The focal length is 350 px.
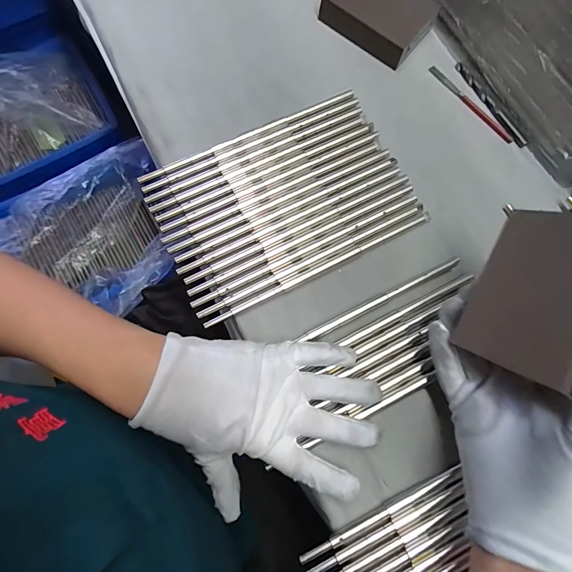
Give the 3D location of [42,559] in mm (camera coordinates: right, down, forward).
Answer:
(-105, 118, 153)

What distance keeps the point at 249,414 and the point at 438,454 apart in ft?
0.500

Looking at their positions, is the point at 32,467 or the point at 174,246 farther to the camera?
the point at 174,246

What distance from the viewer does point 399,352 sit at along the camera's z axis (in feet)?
0.924

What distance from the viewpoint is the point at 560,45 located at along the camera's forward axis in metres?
0.277

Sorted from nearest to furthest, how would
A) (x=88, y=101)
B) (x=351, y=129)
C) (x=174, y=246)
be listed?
1. (x=174, y=246)
2. (x=351, y=129)
3. (x=88, y=101)

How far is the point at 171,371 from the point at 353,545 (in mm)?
177

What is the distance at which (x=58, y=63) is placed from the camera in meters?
0.869

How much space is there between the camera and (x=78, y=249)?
0.767 meters

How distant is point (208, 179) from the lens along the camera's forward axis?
0.308m

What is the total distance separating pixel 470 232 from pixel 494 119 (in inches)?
4.88

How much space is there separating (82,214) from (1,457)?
686mm

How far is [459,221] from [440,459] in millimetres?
198

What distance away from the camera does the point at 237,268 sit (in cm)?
29.1

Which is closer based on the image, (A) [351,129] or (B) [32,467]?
(B) [32,467]

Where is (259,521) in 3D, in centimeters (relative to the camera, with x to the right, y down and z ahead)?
(-3.0, 25.9, 39.1)

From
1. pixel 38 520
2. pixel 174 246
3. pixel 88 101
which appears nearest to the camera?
pixel 38 520

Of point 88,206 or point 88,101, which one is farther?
point 88,101

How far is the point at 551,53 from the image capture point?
28.5 cm

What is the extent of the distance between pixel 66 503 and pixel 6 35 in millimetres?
1179

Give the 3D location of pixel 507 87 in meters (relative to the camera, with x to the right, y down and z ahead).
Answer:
(0.206, -0.184, 0.329)

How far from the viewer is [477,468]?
21.8cm

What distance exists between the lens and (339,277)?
0.983ft
